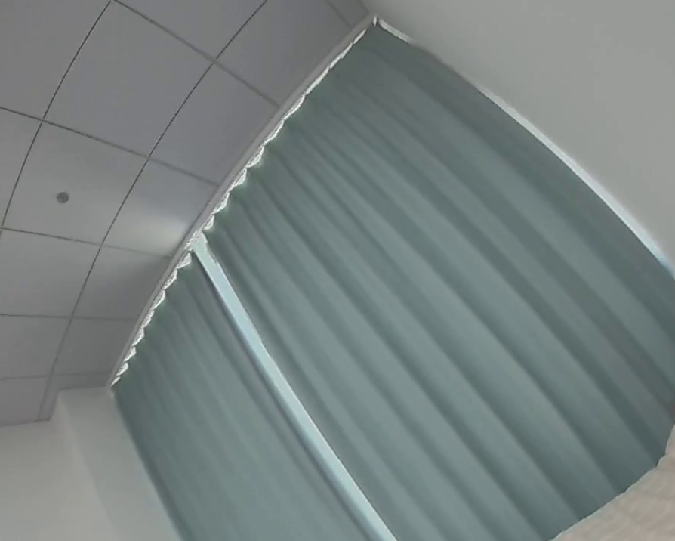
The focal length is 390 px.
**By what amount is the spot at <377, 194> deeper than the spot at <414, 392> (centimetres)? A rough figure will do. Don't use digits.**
twenty-nine centimetres

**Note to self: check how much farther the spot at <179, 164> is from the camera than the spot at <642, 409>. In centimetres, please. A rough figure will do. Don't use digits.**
one hundred twelve centimetres

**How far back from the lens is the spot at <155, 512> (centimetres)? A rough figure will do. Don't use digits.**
two hundred forty-five centimetres

